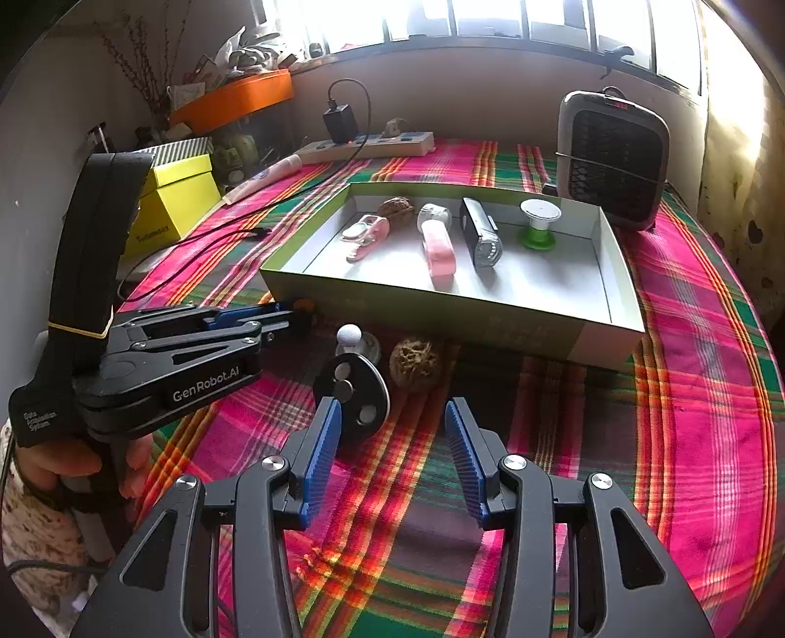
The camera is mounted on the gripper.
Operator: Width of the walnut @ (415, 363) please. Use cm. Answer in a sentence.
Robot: Measured across, the walnut @ (415, 363) comes to 2.6cm.
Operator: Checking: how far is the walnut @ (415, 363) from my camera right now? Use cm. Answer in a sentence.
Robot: The range from the camera to the walnut @ (415, 363) is 14.3cm.
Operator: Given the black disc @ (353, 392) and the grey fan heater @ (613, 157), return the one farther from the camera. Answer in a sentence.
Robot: Of the two, the black disc @ (353, 392) and the grey fan heater @ (613, 157), the farther is the grey fan heater.
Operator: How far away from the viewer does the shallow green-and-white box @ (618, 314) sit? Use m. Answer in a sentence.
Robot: Measured from the camera, the shallow green-and-white box @ (618, 314) is 0.152m away.
